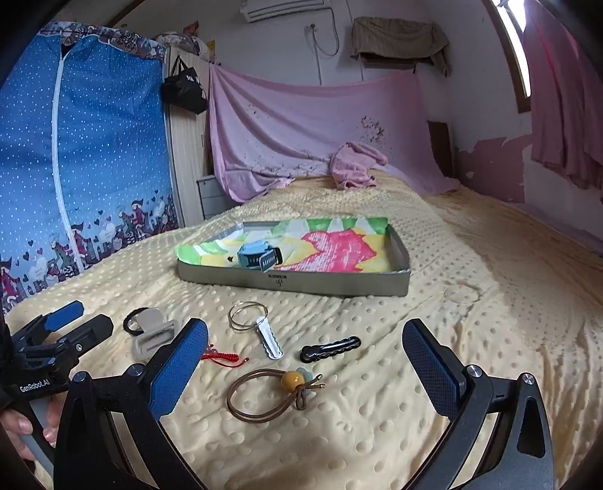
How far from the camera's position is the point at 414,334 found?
92 mm

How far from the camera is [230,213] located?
2.293 ft

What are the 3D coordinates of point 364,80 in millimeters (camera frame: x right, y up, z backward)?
(478, 1375, -1408)

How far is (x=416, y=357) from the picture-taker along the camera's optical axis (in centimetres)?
8.8

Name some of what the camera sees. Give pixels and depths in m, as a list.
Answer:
- tray (294, 281): 0.284 m

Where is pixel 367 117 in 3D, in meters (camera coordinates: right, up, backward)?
(0.476, 1.029, -1.473)

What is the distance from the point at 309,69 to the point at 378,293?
1.932 m

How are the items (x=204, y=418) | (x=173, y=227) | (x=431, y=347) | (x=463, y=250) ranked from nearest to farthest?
(x=431, y=347) < (x=204, y=418) < (x=463, y=250) < (x=173, y=227)

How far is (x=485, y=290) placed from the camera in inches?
9.52

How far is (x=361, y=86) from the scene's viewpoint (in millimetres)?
1414

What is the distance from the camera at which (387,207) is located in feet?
2.290

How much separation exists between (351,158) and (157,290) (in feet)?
4.154

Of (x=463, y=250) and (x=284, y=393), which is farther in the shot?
(x=463, y=250)

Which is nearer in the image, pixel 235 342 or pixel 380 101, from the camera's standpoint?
pixel 235 342

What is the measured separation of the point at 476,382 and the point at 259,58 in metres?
2.232

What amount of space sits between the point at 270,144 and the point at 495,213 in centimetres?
142.4

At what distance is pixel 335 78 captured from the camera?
144.5 cm

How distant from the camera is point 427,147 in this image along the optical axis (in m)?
1.428
